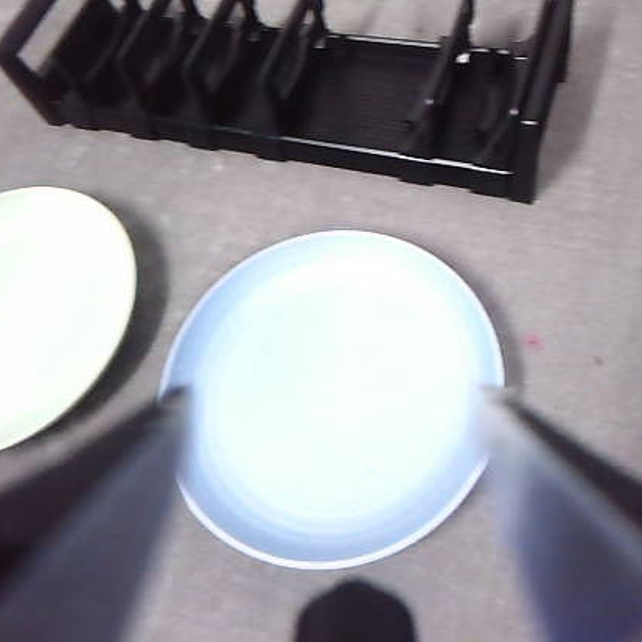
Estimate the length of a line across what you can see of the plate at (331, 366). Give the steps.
True size ≈ 19.8 cm
Edges: (302, 237), (368, 560)
Apparent size = √((368 − 302)² + (560 − 237)²) = 330 px
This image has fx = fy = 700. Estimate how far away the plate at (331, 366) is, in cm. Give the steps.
Depth = focal length × true size / apparent size = 700 × 19.8 / 330 = 42.0 cm
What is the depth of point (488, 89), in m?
0.49
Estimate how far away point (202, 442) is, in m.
0.42
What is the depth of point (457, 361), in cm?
41.4
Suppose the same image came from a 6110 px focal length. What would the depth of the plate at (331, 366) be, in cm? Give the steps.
Depth = focal length × true size / apparent size = 6110 × 19.8 / 330 = 366.6 cm
